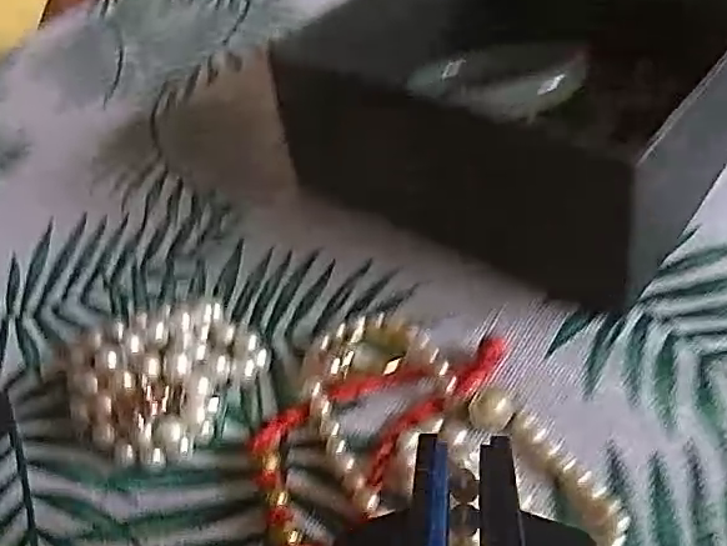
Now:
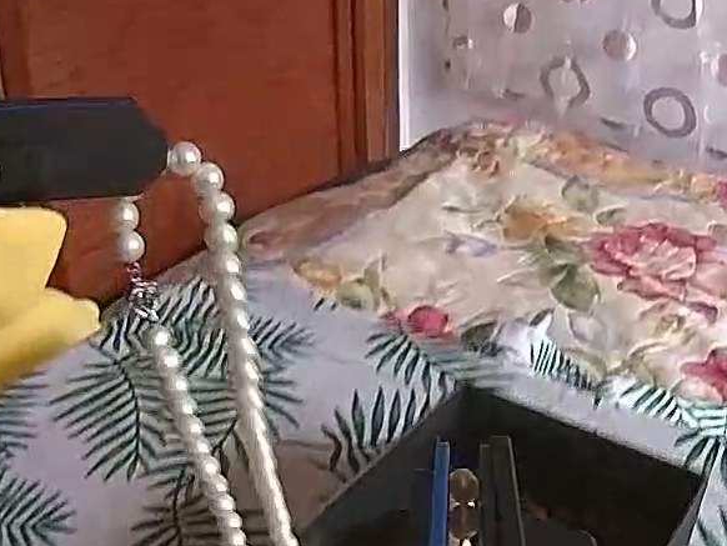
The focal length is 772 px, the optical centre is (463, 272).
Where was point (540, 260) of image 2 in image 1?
out of view
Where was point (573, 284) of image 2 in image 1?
hidden
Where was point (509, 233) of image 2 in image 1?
out of view
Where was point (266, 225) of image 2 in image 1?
out of view
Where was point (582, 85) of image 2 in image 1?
out of view
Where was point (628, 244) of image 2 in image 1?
out of view
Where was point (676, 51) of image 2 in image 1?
out of view
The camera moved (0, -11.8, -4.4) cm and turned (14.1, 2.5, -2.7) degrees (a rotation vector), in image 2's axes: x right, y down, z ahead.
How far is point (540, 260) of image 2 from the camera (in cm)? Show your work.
In image 1: out of view, so can't triangulate
Estimated depth ≈ 117.7 cm
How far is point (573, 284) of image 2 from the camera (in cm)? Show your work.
In image 1: hidden, so can't triangulate
Estimated depth ≈ 111.6 cm
